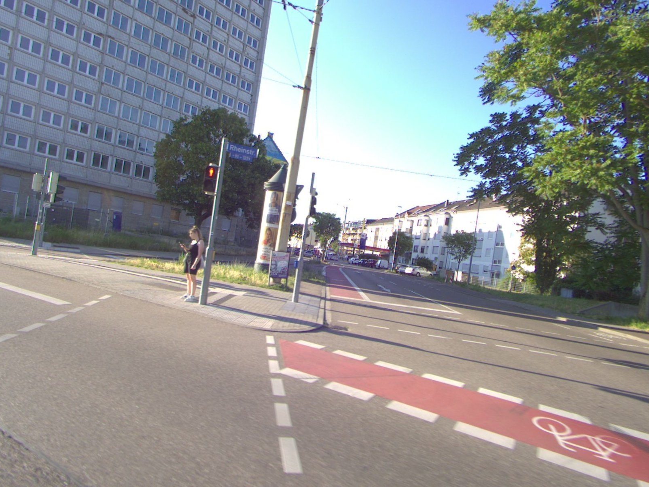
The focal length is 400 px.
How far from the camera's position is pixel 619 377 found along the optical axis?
7.06m

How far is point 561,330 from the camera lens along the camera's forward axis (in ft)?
43.4

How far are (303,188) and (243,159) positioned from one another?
5312 mm

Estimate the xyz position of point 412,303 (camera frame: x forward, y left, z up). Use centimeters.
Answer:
(1558, -342, -226)

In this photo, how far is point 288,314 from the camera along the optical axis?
882 cm

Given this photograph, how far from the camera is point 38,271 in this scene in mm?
9966

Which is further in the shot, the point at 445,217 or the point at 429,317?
the point at 445,217

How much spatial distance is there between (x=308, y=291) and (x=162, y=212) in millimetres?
34972

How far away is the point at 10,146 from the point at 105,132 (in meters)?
8.25

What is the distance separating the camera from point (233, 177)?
1140 inches

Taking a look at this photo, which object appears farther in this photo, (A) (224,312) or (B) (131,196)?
(B) (131,196)

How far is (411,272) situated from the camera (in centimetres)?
5517

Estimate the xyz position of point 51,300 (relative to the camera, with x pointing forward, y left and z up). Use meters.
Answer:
(7.05, 4.92, -1.00)

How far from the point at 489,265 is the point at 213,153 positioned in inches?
2040

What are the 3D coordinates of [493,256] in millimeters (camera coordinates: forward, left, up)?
(65435, -27264, -2007)

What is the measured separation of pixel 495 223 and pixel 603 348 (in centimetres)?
5989

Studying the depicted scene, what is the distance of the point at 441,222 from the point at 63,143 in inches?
2512

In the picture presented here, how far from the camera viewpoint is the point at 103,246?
24.7m

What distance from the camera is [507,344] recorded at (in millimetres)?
8943

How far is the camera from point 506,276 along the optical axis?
5708 centimetres

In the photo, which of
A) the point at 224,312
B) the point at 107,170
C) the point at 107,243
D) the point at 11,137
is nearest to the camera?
the point at 224,312

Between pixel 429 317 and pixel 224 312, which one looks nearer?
pixel 224 312

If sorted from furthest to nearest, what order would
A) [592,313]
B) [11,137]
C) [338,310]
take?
1. [11,137]
2. [592,313]
3. [338,310]
